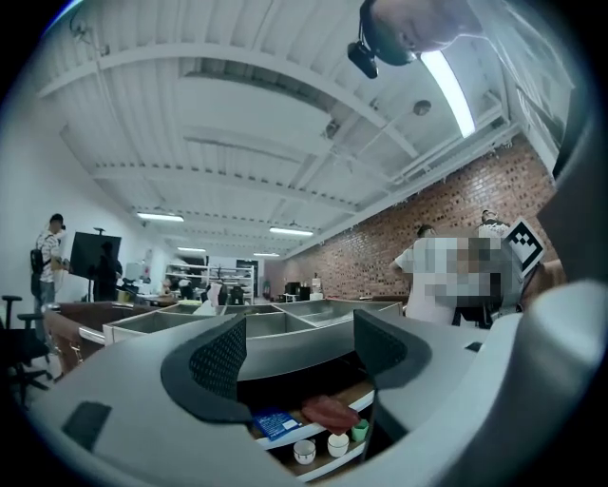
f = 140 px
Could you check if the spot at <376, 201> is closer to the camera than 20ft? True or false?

true

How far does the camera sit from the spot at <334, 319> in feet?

approx. 2.3ft

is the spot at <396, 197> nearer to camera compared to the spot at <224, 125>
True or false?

false

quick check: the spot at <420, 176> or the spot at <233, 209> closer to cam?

the spot at <420, 176>

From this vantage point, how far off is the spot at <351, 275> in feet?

approx. 11.2ft

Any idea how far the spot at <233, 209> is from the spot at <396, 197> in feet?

approx. 12.4ft

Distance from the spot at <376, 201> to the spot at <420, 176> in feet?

approx. 3.7ft

